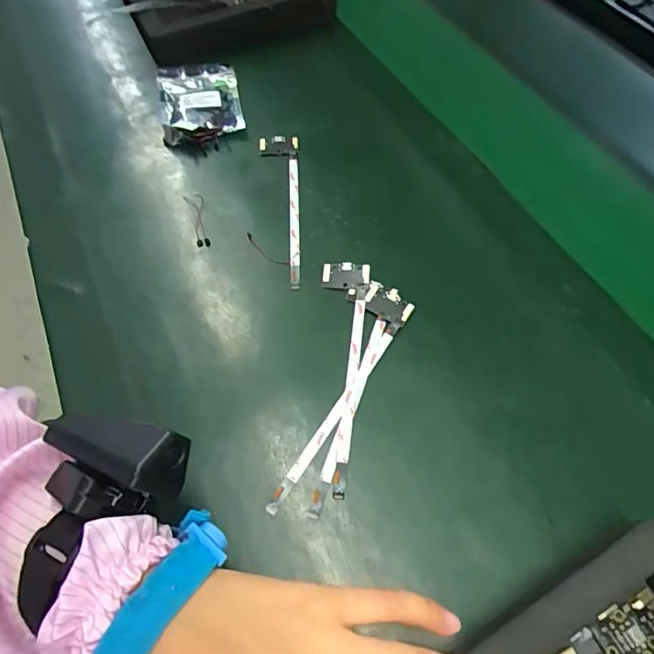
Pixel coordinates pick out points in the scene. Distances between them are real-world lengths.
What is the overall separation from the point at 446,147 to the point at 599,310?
0.723 ft

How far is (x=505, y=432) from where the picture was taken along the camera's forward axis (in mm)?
318

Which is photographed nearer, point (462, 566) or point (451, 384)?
point (462, 566)

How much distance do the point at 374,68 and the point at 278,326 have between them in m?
0.404

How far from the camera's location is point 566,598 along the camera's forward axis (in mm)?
237

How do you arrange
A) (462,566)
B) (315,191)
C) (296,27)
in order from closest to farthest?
(462,566) < (315,191) < (296,27)

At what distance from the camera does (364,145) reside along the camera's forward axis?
1.541 feet

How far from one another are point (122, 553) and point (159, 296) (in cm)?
20.4

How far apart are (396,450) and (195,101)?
15.10 inches

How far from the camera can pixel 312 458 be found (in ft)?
0.993

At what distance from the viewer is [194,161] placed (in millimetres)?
450

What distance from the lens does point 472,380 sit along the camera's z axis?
33.7 cm

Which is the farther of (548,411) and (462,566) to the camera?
(548,411)

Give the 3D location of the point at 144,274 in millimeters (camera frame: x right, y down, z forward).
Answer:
(-142, -41, 371)

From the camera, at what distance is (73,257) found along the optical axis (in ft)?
1.235

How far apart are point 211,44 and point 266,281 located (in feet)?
1.070

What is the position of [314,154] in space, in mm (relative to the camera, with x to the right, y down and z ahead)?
(-12, -165, 456)

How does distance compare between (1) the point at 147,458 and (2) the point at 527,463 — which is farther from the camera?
(2) the point at 527,463

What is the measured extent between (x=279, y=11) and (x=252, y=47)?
0.048 meters

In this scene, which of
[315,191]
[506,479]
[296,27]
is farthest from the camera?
[296,27]

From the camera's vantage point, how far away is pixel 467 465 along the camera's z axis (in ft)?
1.008

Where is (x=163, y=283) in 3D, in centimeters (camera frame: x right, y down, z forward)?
(-12.6, -3.4, 36.8)

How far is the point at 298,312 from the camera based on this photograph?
362 mm
